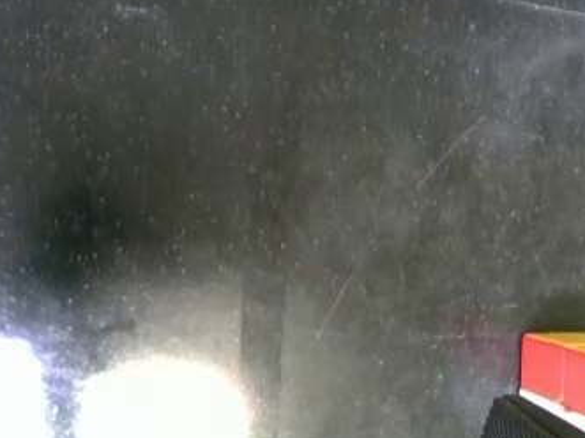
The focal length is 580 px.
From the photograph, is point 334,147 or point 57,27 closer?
point 57,27

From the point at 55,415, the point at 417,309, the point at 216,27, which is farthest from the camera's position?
the point at 417,309

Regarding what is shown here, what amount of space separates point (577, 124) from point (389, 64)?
0.10m

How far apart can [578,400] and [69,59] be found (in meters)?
0.24

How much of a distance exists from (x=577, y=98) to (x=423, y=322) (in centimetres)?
13.0

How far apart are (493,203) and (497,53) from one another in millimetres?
68

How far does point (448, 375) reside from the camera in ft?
0.88

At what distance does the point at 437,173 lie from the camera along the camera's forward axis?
26.6 cm

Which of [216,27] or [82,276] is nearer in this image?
[82,276]

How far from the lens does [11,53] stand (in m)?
0.20

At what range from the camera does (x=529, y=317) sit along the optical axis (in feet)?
0.93

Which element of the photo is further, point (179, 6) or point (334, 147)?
point (334, 147)

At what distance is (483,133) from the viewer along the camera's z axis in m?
0.27

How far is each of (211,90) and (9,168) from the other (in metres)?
0.08

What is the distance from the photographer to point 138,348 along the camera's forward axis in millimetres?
219

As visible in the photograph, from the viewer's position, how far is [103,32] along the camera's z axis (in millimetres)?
215

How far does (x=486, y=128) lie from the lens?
275 millimetres

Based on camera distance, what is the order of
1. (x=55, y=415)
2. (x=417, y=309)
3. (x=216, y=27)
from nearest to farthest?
(x=55, y=415) → (x=216, y=27) → (x=417, y=309)

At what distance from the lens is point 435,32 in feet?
0.88

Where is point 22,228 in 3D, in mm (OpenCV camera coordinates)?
(-101, 4, 204)

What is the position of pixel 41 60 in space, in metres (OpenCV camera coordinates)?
(-0.094, -0.060, 0.207)

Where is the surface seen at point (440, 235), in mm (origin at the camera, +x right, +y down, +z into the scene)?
(64, 7, 266)

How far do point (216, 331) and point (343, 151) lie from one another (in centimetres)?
9.2
